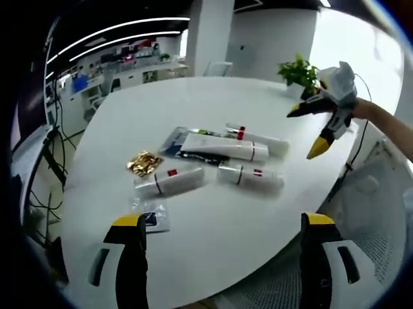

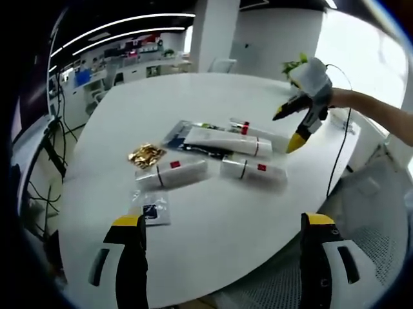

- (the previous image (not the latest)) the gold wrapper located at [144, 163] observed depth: 25.7 centimeters
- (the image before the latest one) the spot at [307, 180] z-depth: 26.6 centimeters
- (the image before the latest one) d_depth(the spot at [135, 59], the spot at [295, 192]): 276.6 centimeters
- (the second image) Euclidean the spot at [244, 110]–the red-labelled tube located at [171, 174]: 36.4 centimeters
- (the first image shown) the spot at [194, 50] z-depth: 200.9 centimeters
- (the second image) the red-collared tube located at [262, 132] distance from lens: 30.1 centimeters
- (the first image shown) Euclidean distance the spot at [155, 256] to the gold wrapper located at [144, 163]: 18.7 centimeters
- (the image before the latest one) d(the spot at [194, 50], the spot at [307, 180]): 284.5 centimeters
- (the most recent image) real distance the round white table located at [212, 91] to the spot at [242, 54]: 289.1 centimeters
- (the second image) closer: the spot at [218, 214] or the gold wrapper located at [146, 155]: the spot at [218, 214]
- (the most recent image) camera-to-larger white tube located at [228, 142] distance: 27.8 centimeters
